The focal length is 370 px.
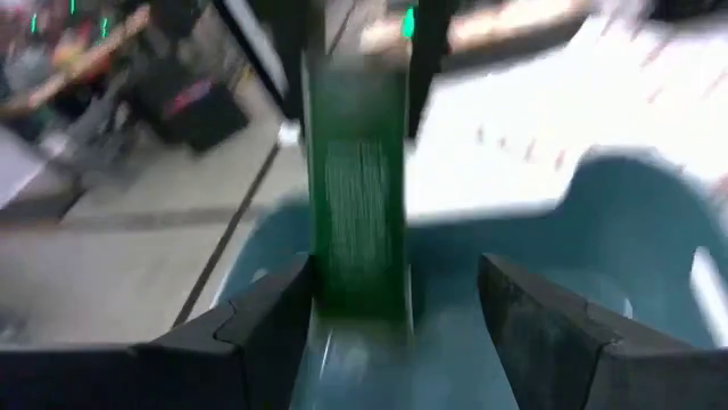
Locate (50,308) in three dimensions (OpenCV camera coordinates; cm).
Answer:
(-188.5, 59.7, 217.7)

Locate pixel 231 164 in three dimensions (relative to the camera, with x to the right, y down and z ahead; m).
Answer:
(-0.904, -0.291, 2.466)

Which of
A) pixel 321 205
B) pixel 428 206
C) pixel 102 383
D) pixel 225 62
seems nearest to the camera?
pixel 102 383

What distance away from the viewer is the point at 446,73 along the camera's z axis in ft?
1.806

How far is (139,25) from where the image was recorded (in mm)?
3022

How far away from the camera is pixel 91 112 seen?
2743 mm

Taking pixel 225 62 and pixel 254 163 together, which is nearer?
pixel 254 163

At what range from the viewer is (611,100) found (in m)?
0.361

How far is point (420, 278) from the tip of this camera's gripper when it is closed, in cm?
22.7

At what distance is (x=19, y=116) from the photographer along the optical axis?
2.674 meters

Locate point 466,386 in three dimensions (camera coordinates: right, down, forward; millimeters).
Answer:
(72, 129, 264)

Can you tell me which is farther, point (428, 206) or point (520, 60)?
point (520, 60)

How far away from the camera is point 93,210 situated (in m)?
2.847

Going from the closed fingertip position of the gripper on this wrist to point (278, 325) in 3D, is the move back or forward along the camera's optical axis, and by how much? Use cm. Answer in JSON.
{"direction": "back", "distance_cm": 3.6}

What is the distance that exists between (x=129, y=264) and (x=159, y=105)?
116.5cm

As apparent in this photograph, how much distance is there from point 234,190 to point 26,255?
1899 millimetres

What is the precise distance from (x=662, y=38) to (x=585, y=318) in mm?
461

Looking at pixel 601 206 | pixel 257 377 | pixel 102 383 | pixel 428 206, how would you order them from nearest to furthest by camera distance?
pixel 102 383 → pixel 257 377 → pixel 601 206 → pixel 428 206

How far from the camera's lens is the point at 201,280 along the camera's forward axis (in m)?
1.810

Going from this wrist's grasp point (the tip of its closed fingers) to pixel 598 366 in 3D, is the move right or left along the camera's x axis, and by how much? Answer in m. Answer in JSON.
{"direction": "right", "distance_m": 0.028}

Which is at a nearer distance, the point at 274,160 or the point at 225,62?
the point at 274,160

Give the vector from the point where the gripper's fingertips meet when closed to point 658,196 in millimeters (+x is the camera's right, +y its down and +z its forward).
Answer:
(167, -26, 112)

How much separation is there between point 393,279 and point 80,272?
2886 mm

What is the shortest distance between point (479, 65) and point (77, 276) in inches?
107.37

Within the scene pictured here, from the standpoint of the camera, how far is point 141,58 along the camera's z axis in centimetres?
285.9

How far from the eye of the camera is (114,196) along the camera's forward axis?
286.0 centimetres
